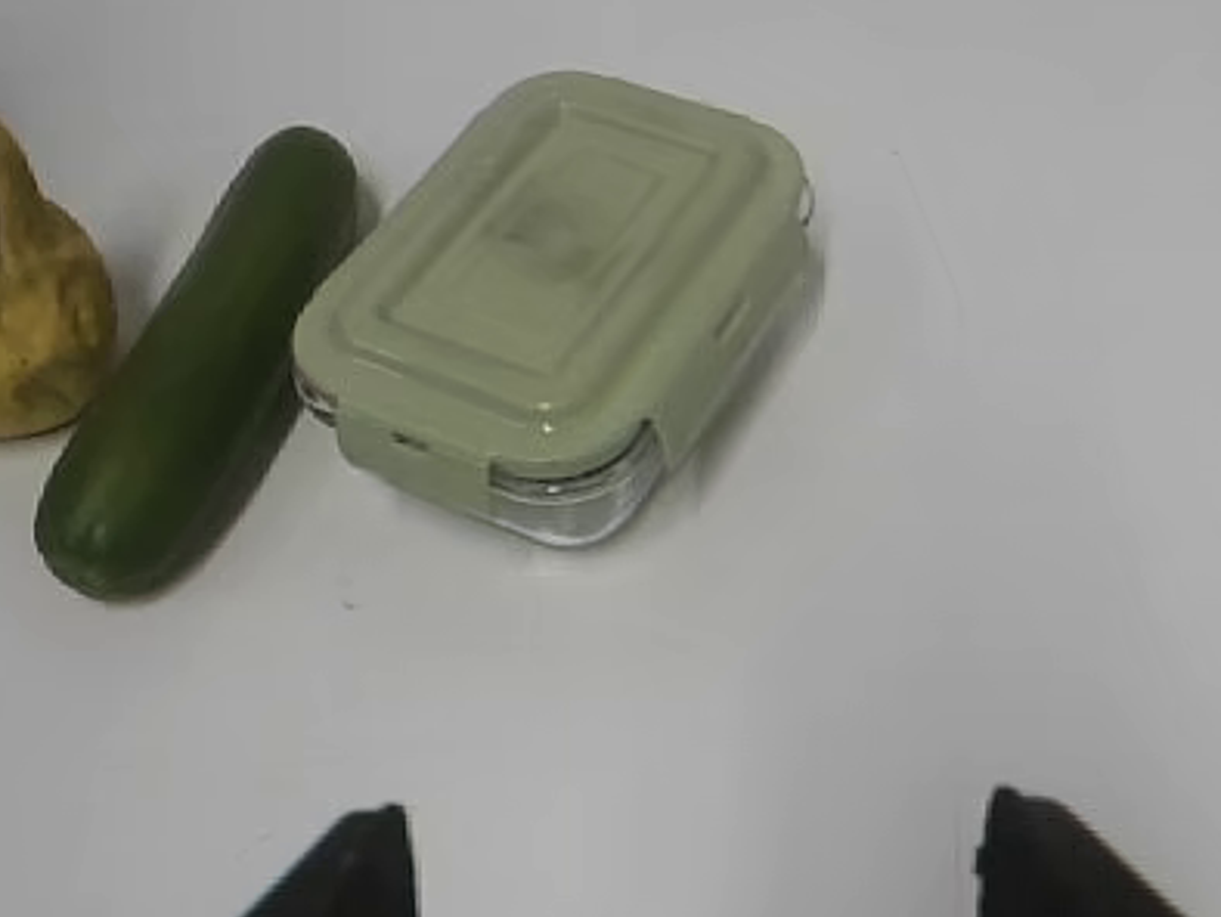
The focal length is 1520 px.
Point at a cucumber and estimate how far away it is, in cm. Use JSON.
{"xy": [187, 425], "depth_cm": 41.1}
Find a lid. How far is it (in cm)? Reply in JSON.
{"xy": [503, 326], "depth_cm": 39.0}
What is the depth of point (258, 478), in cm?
44.3
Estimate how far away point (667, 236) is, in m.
0.407
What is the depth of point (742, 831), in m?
0.374
